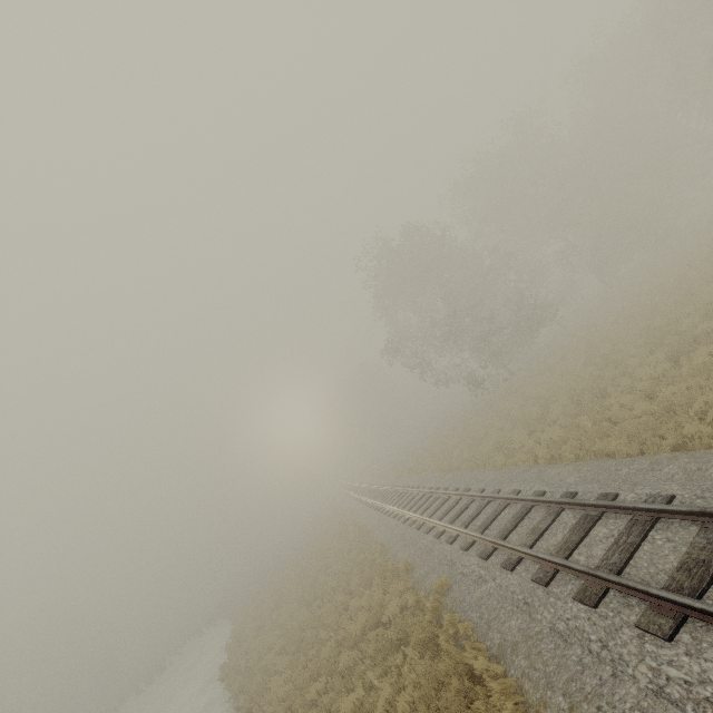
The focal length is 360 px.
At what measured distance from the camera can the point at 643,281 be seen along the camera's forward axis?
25.7 metres

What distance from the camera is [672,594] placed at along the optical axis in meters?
4.56

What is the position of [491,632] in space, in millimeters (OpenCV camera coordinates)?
(2636, 5369, 6941)

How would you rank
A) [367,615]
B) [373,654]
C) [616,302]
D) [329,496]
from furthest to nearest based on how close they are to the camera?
[329,496] → [616,302] → [367,615] → [373,654]

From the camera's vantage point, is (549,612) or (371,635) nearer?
(549,612)

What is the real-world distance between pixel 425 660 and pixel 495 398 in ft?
81.6

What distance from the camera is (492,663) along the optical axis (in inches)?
255

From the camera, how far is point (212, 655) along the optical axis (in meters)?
28.3

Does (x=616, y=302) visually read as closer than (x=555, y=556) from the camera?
No

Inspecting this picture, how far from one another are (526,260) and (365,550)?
31.1m

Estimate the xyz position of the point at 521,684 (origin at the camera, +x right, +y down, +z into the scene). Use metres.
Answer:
(2.62, 5.19, 5.64)

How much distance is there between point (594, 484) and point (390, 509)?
576 inches

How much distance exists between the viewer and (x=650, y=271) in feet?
89.0

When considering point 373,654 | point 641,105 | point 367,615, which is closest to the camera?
point 373,654

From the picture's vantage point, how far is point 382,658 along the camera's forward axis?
29.7ft

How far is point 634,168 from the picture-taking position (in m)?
30.9

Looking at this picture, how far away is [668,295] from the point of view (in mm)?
17219

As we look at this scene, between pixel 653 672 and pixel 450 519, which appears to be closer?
pixel 653 672

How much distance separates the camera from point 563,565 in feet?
21.4
